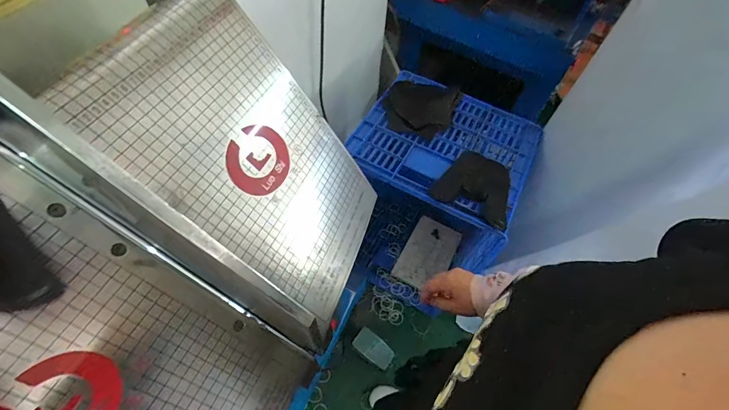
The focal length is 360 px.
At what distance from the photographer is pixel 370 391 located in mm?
1151

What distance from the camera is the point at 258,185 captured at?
38.8 cm

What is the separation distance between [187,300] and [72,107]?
18.3 centimetres

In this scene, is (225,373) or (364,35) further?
(364,35)

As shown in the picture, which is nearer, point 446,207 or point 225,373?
point 225,373

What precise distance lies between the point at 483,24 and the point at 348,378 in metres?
1.231

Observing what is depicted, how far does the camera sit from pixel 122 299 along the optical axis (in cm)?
29.1

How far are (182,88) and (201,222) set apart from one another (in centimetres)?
12.9

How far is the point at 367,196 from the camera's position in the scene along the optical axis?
1.757 feet

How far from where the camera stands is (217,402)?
1.104ft

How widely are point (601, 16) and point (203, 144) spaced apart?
132.2 centimetres

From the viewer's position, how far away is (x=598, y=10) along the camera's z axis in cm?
107.2

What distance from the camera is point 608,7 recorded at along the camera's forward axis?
1.069 m

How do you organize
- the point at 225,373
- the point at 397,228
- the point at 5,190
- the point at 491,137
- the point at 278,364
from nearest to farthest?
1. the point at 5,190
2. the point at 225,373
3. the point at 278,364
4. the point at 491,137
5. the point at 397,228

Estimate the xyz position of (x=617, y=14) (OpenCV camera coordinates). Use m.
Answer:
(0.817, -0.613, 1.149)

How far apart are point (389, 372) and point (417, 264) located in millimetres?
399

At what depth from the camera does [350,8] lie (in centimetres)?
113.5

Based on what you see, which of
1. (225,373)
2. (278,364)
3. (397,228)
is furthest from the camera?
(397,228)

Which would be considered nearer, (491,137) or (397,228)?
(491,137)

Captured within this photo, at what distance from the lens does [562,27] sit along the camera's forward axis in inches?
45.50

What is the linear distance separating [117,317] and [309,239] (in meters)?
0.204

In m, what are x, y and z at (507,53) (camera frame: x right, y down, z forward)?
(0.491, -0.521, 1.227)

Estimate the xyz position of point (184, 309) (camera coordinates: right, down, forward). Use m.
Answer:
(-0.163, 0.095, 0.324)
